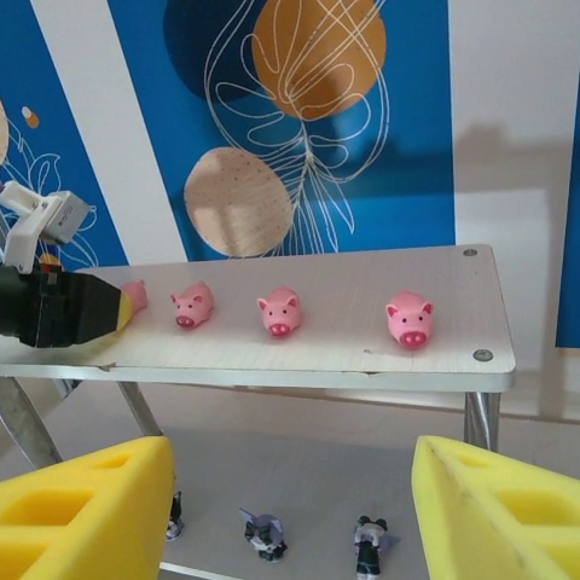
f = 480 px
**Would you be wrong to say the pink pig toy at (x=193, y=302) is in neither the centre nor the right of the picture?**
No.

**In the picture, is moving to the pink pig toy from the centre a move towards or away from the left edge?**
Towards.

